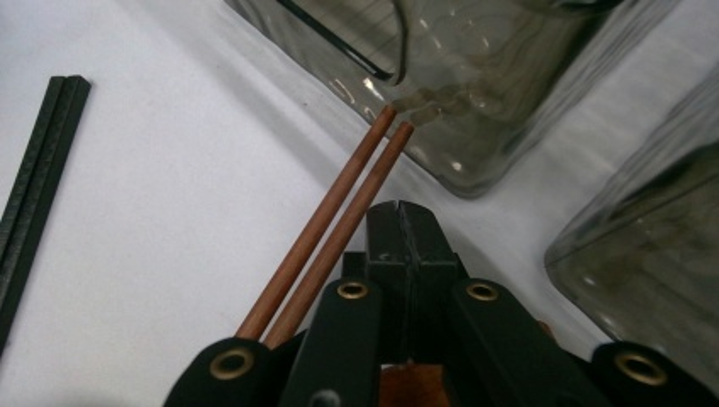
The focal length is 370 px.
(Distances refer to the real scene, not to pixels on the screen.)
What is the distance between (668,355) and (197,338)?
0.127 meters

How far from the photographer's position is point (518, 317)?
6.0cm

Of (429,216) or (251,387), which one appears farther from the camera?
(429,216)

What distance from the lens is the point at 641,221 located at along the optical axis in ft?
0.235

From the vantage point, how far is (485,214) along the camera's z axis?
0.120m

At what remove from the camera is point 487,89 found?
7.9 cm

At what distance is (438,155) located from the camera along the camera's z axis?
114mm

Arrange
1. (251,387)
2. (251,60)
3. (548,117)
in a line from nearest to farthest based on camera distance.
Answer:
(251,387) → (548,117) → (251,60)

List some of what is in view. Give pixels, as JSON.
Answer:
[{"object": "brown chopsticks", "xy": [339, 221]}]

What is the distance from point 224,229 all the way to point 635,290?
0.383ft

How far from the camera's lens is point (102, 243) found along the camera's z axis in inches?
4.95

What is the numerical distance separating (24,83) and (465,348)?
0.203m

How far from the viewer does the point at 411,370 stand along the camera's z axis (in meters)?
0.083

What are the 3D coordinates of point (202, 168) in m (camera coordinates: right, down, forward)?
(-0.057, -0.013, 0.134)

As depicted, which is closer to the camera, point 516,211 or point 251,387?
point 251,387

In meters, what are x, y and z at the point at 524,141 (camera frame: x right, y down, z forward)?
(0.045, -0.017, 0.099)

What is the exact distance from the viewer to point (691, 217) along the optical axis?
62mm

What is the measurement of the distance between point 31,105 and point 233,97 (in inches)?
3.42
